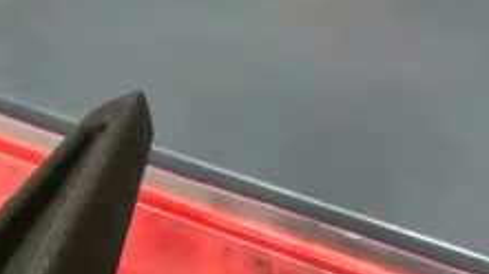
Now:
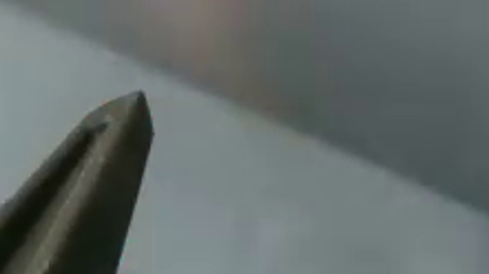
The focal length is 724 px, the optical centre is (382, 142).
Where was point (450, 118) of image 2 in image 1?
out of view
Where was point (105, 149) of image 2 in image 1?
on the gripper
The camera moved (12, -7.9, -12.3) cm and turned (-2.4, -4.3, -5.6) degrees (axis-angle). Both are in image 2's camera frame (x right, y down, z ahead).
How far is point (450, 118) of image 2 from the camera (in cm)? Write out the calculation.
In image 1: out of view, so can't triangulate
Depth: about 37.4 cm
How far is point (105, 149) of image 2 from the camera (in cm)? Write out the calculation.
In image 1: it moves with the camera, so can't triangulate
Depth: about 10.3 cm
